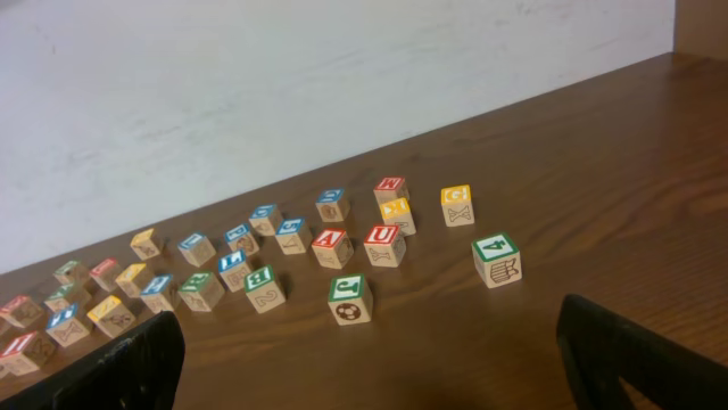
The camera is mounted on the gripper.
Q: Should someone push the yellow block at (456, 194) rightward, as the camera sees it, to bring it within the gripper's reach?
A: No.
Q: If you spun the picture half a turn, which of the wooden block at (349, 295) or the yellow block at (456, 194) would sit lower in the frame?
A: The yellow block.
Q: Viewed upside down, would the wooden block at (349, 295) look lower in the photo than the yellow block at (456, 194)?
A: No.
